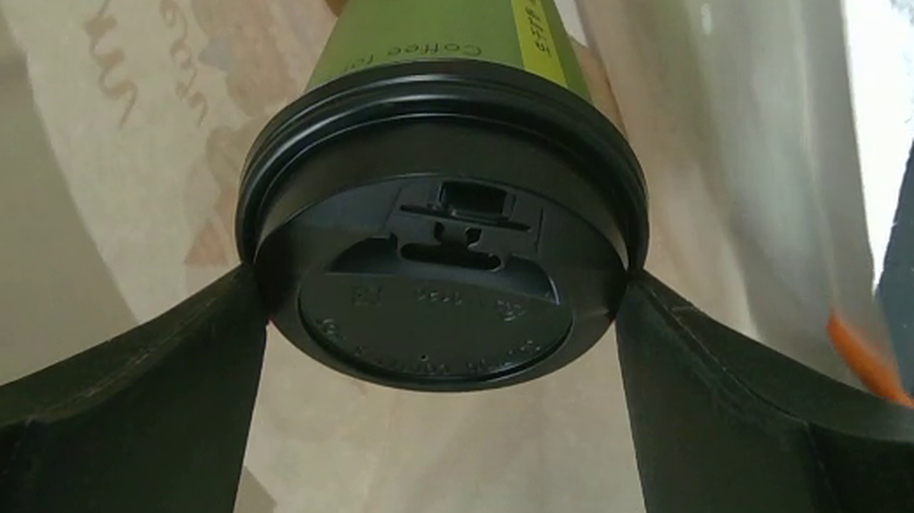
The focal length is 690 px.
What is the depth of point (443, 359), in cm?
14.7
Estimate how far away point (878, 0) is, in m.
0.29
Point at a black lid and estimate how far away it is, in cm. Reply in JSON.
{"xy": [443, 219], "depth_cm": 11.7}
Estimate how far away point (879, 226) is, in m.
0.33
